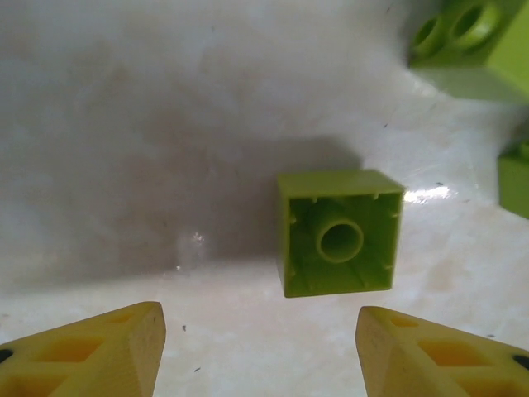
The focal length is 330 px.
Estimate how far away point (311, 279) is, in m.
0.10
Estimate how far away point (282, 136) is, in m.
0.10
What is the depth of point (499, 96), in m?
0.08
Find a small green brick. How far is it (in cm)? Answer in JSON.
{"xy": [513, 163], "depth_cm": 10.1}
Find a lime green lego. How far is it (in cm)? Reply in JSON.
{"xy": [340, 215], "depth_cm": 8.8}
